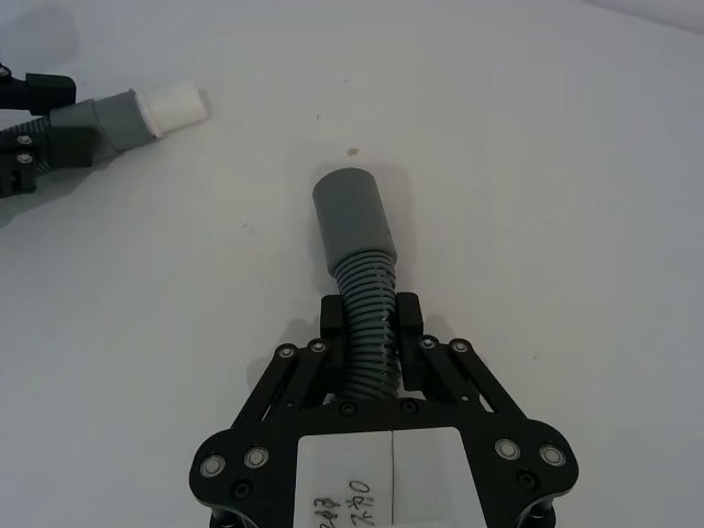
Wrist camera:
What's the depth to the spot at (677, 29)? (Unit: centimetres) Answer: 19.7
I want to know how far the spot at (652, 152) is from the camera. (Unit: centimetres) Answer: 17.4
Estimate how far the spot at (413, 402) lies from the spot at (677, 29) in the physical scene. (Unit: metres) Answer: 0.213
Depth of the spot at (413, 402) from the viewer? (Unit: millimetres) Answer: 118
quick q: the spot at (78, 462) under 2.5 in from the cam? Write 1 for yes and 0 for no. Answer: 0
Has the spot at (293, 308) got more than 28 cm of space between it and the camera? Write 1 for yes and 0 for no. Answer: 0
